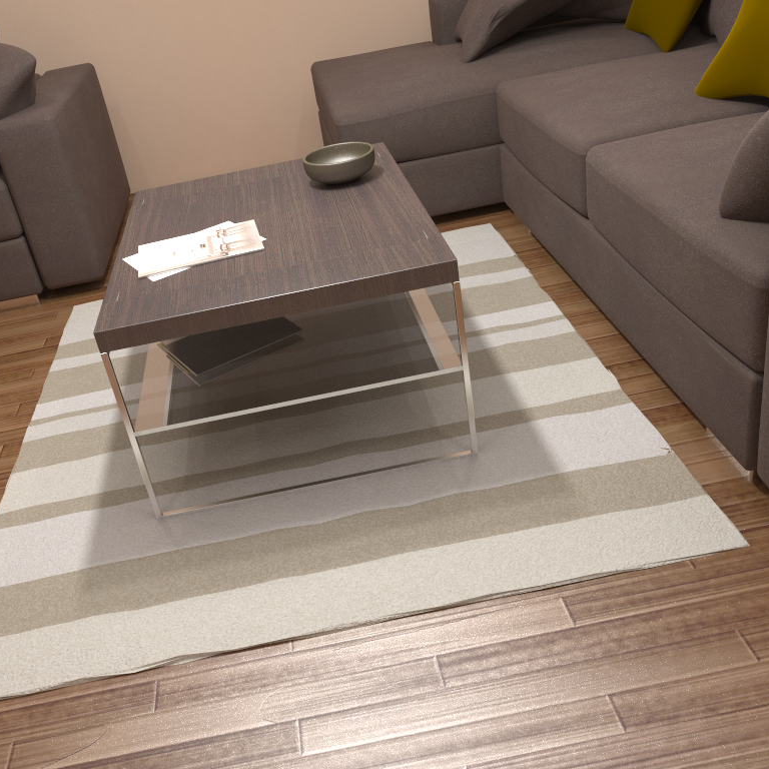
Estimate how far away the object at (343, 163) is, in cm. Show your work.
Edges: (304, 169), (374, 155)
True span ≈ 21.9 cm
Span in pixels = √((374 - 304)² + (169 - 155)²) = 71 px
Focal length ≈ 890 px
Distance = focal length × true span / span in pixels = 890 × 21.9 / 71 = 274.5 cm
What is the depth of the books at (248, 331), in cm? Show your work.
Edges: (198, 337), (287, 319)
True span ≈ 26.6 cm
Span in pixels = √((287 - 198)² + (337 - 319)²) = 91 px
Distance = focal length × true span / span in pixels = 890 × 26.6 / 91 = 260.2 cm
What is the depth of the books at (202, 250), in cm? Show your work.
Edges: (128, 264), (258, 229)
True span ≈ 36.5 cm
Span in pixels = √((258 - 128)² + (264 - 229)²) = 135 px
Distance = focal length × true span / span in pixels = 890 × 36.5 / 135 = 240.6 cm
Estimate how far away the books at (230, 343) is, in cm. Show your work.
Edges: (169, 357), (301, 328)
True span ≈ 38.5 cm
Span in pixels = √((301 - 169)² + (357 - 328)²) = 135 px
Distance = focal length × true span / span in pixels = 890 × 38.5 / 135 = 253.8 cm
